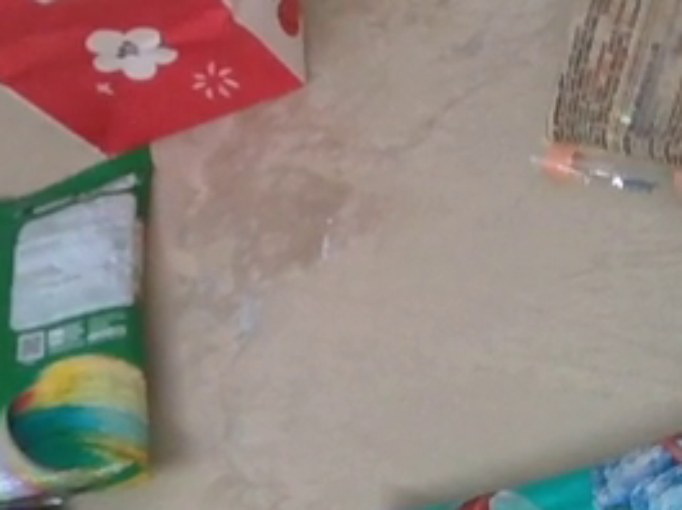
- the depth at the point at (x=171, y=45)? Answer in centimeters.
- 40.4 cm.
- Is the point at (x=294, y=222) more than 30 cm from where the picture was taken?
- Yes.
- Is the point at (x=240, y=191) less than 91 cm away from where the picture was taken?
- Yes.
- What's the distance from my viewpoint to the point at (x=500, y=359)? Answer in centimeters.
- 35.6 cm.
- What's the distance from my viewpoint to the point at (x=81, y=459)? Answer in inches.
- 15.2 in.
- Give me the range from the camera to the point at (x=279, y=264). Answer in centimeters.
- 41.0 cm.
